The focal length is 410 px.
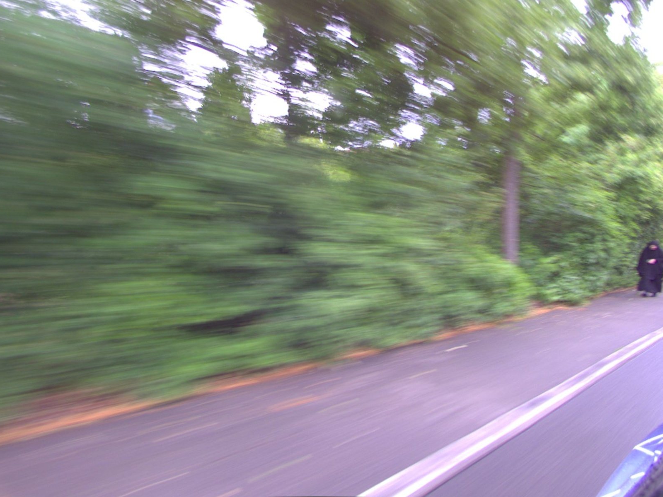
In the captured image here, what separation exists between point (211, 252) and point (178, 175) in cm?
67

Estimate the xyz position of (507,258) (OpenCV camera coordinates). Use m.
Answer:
(3.22, 0.17, 7.68)

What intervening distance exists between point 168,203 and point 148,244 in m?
0.41

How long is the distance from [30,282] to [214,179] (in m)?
1.57

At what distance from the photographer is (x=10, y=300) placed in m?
3.27

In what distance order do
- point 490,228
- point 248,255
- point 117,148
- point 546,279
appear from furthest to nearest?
point 490,228 → point 546,279 → point 248,255 → point 117,148

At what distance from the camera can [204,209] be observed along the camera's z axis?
3473 millimetres

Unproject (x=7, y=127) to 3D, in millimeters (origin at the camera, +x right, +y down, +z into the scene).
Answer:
(-2155, -776, 2654)

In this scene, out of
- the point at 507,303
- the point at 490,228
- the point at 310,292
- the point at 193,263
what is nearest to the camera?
the point at 193,263

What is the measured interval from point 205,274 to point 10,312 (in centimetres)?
153

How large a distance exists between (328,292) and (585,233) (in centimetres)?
813

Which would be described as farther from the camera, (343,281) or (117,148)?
(343,281)

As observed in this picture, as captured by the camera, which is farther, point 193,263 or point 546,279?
point 546,279

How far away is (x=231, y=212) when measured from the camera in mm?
4019

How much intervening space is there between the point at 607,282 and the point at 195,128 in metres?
12.5

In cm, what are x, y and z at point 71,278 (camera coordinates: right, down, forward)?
(-212, 24, 329)

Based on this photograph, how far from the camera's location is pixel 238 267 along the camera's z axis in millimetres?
4130

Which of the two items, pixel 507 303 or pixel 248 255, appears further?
pixel 507 303

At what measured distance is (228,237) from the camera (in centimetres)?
384

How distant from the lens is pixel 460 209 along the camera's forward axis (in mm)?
6936

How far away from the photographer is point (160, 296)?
11.8 ft

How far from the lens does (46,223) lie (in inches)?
116

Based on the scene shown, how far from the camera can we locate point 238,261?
3.85 metres
